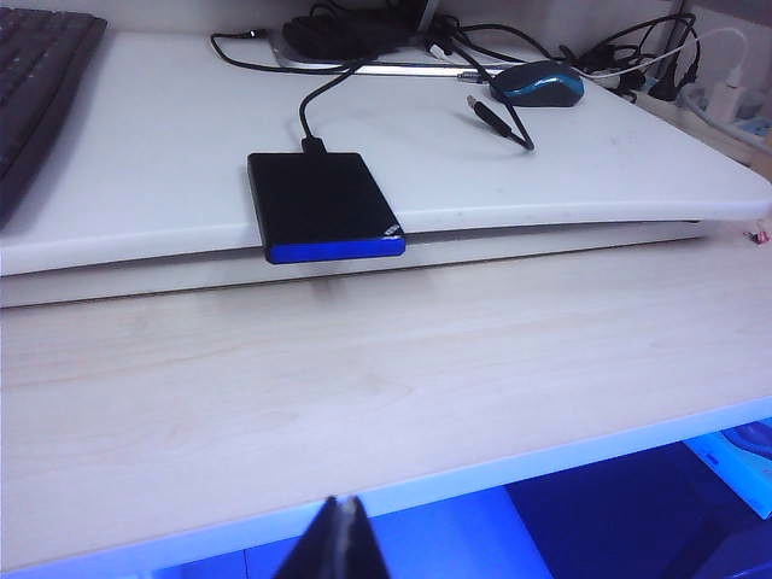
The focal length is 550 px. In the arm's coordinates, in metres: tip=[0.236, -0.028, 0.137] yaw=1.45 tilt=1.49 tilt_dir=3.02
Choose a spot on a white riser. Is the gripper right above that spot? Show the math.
White riser: at (157, 157)
Going straight down, the gripper lands: below the image
Error right in the image ≈ -0.150 m
Error up in the image ≈ 0.297 m
Image right, in the arm's axes = (cos(yaw), sin(yaw)) = (cos(1.45), sin(1.45)) = (0.121, 0.993)
Image up, in the arm's axes = (-sin(yaw), cos(yaw)) = (-0.993, 0.121)
Move = error right * image right + error up * image up = -0.150 * (0.121, 0.993) + 0.297 * (-0.993, 0.121) = (-0.313, -0.113) m
Goal = tip + move = (0.236, -0.028) + (-0.313, -0.113) = (-0.077, -0.141) m
Length of the move = sqrt((-0.313)^2 + (-0.113)^2) = 0.333 m
Lined up (within 0.02 m)? 0.333 >= 0.02, so no
